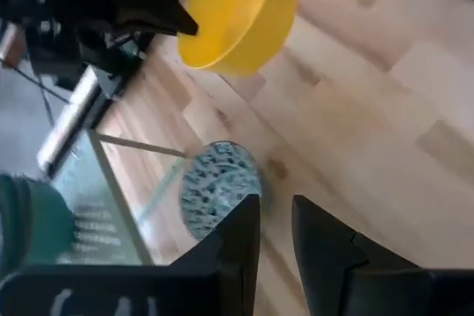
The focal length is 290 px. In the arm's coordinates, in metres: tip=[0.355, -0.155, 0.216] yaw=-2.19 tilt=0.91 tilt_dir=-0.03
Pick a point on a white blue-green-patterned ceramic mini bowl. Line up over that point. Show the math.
White blue-green-patterned ceramic mini bowl: at (221, 175)
Going straight down, the gripper lands at: (394, 245)
Gap right in the image ~ -0.193 m
Gap up in the image ~ 0.097 m
Image right, in the arm's axes = (cos(yaw), sin(yaw)) = (cos(-2.19), sin(-2.19)) = (-0.580, -0.814)
Image up, in the arm's axes = (-sin(yaw), cos(yaw)) = (0.814, -0.580)
Move = gap right * image right + gap up * image up = -0.193 * (-0.580, -0.814) + 0.097 * (0.814, -0.580) = (0.191, 0.101) m
Goal = tip + move = (0.355, -0.155) + (0.191, 0.101) = (0.546, -0.054) m
Length of the move = sqrt(0.191**2 + 0.101**2) = 0.216 m
Lined up already (within 0.02 m)? 0.216 >= 0.02, so no
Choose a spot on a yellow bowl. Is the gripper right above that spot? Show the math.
Yellow bowl: at (258, 21)
Going straight down, the gripper lands at: (394, 245)
Gap right in the image ~ -0.033 m
Gap up in the image ~ 0.146 m
Image right, in the arm's axes = (cos(yaw), sin(yaw)) = (cos(-2.19), sin(-2.19)) = (-0.580, -0.814)
Image up, in the arm's axes = (-sin(yaw), cos(yaw)) = (0.814, -0.580)
Move = gap right * image right + gap up * image up = -0.033 * (-0.580, -0.814) + 0.146 * (0.814, -0.580) = (0.138, -0.058) m
Goal = tip + move = (0.355, -0.155) + (0.138, -0.058) = (0.493, -0.213) m
Length of the move = sqrt(0.138**2 + (-0.058)**2) = 0.150 m
Lined up (within 0.02 m)? 0.150 >= 0.02, so no
